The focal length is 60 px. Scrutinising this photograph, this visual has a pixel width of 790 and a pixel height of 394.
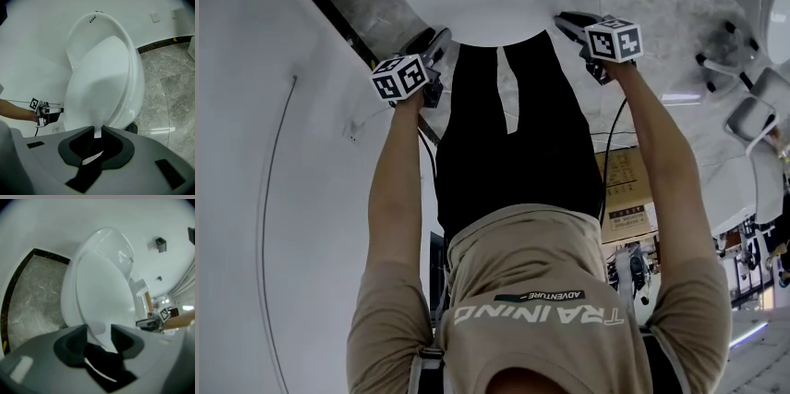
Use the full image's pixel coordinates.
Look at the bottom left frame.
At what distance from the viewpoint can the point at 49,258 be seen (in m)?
0.507

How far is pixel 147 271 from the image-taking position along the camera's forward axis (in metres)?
0.843

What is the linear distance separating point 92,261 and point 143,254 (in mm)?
860

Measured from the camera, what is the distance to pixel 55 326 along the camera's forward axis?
14.98 inches

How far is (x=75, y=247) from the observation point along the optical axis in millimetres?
476

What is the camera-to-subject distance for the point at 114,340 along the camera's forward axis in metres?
0.074

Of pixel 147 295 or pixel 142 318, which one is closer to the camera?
pixel 142 318

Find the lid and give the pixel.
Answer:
(102,293)

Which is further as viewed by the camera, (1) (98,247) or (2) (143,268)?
(2) (143,268)

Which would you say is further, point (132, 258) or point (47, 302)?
point (47, 302)

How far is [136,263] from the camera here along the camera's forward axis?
0.710m

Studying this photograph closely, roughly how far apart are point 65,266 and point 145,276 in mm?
1472

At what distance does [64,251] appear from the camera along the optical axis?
482 mm

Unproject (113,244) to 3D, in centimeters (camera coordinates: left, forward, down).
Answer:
(-9.7, 26.4, -31.0)

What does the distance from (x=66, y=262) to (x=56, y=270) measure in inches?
7.06

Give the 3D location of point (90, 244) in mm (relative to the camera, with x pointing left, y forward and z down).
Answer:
(35, 212, -242)

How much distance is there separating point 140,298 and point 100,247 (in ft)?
3.250

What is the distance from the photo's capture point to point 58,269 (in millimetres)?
555
